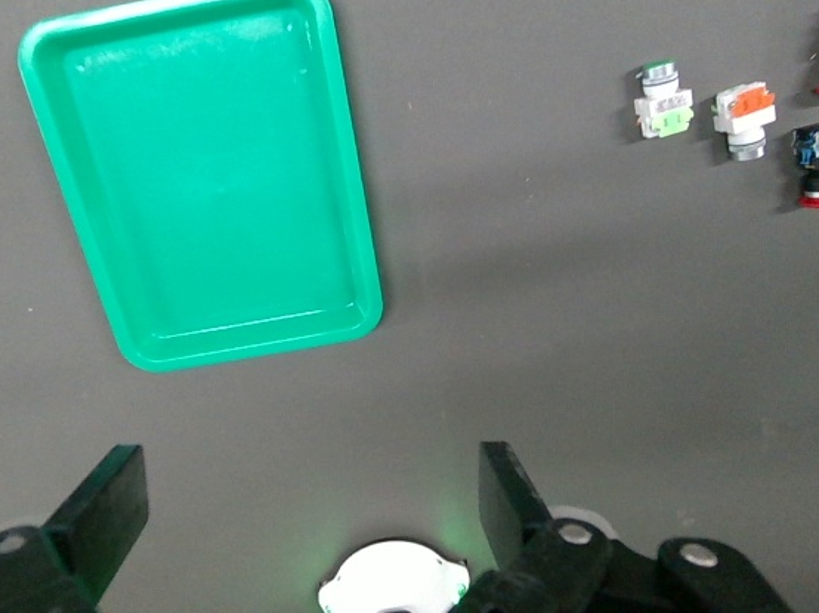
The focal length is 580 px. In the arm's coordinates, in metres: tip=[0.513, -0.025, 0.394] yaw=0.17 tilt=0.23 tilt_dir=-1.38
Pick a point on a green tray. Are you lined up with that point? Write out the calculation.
Green tray: at (192, 110)
Where the gripper would land: (336, 199)
Error right in the picture ~ -0.126 m
Error up in the picture ~ 0.084 m
Picture right, in the arm's axes = (cos(yaw), sin(yaw)) = (cos(0.17), sin(0.17)) = (0.986, 0.169)
Picture up, in the arm's axes = (-sin(yaw), cos(yaw)) = (-0.169, 0.986)
Move = error right * picture right + error up * picture up = -0.126 * (0.986, 0.169) + 0.084 * (-0.169, 0.986) = (-0.138, 0.062) m
New position = tip + move = (0.513, -0.025) + (-0.138, 0.062) = (0.375, 0.037) m
Length of the move = sqrt((-0.138)**2 + 0.062**2) = 0.151 m
Lined up (within 0.02 m)? 0.151 >= 0.02, so no
